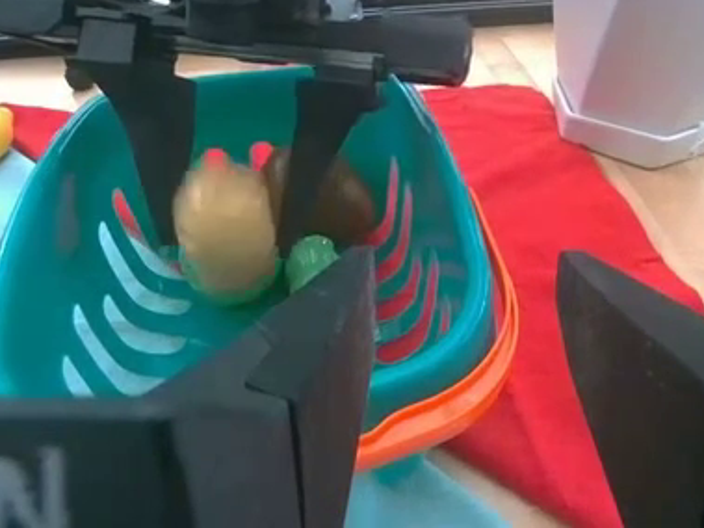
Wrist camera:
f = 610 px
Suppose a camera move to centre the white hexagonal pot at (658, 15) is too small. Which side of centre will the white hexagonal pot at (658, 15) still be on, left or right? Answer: Right.
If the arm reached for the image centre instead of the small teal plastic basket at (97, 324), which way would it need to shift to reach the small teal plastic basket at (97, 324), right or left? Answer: Left.
